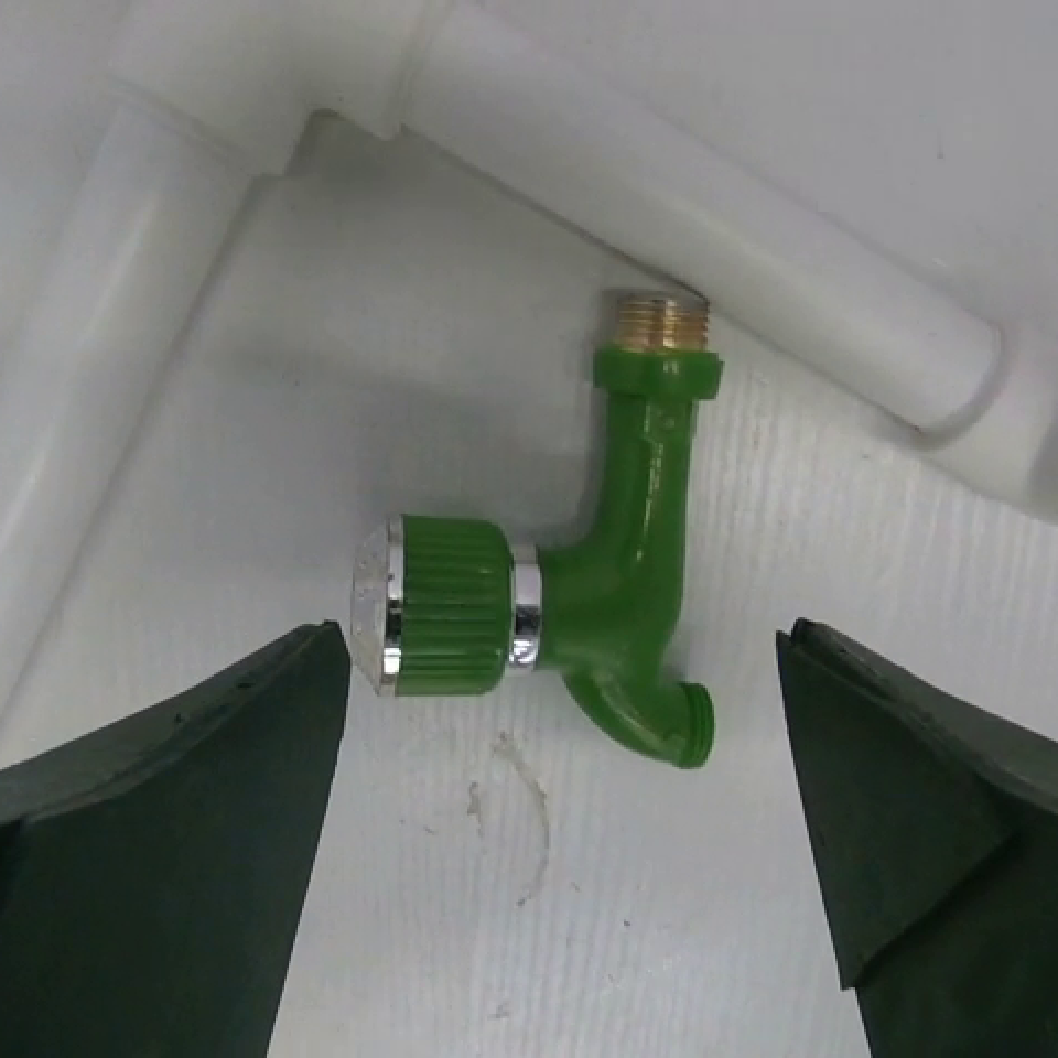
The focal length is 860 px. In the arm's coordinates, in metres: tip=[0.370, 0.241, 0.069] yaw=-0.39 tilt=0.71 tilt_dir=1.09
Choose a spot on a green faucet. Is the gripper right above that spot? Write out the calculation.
Green faucet: at (457, 607)
Going straight down, the gripper lands at: (551, 597)
Offset right in the image: about -0.020 m
Offset up in the image: about 0.001 m
Image right, in the arm's axes = (cos(yaw), sin(yaw)) = (cos(-0.39), sin(-0.39)) = (0.925, -0.380)
Image up, in the arm's axes = (-sin(yaw), cos(yaw)) = (0.380, 0.925)
Move = offset right * image right + offset up * image up = -0.020 * (0.925, -0.380) + 0.001 * (0.380, 0.925) = (-0.018, 0.009) m
Goal = tip + move = (0.370, 0.241) + (-0.018, 0.009) = (0.352, 0.250) m
Distance to move = sqrt((-0.018)^2 + 0.009^2) = 0.02012 m
Lined up (within 0.02 m)? 0.02012 >= 0.02, so no
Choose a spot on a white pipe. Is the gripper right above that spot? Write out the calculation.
White pipe: at (148, 225)
Going straight down, the gripper lands at: (551, 597)
Offset right in the image: about -0.076 m
Offset up in the image: about 0.075 m
Image right, in the arm's axes = (cos(yaw), sin(yaw)) = (cos(-0.39), sin(-0.39)) = (0.925, -0.380)
Image up, in the arm's axes = (-sin(yaw), cos(yaw)) = (0.380, 0.925)
Move = offset right * image right + offset up * image up = -0.076 * (0.925, -0.380) + 0.075 * (0.380, 0.925) = (-0.042, 0.098) m
Goal = tip + move = (0.370, 0.241) + (-0.042, 0.098) = (0.328, 0.339) m
Distance to move = sqrt((-0.042)^2 + 0.098^2) = 0.107 m
Lined up (within 0.02 m)? 0.107 >= 0.02, so no
